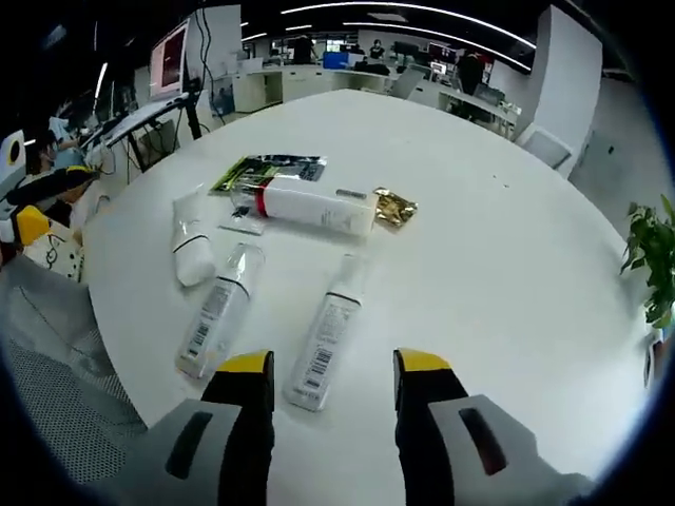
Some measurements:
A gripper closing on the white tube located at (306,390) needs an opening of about 2.4 cm.
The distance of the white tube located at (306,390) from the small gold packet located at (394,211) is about 22.0 cm.
